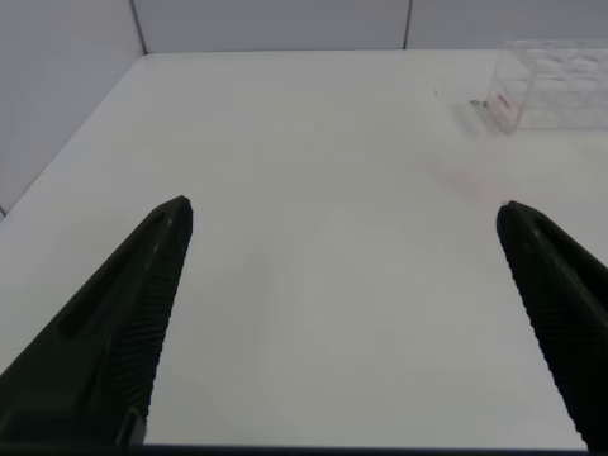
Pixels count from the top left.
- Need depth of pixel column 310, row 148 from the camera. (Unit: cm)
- About 40.8 cm
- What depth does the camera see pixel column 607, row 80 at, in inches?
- About 16.5 in
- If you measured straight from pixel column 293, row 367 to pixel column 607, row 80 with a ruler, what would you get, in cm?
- About 43.8 cm
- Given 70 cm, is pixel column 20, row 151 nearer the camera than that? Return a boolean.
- True
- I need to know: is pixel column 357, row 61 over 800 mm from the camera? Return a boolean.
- False
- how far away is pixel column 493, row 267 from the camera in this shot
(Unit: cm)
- About 29.2 cm
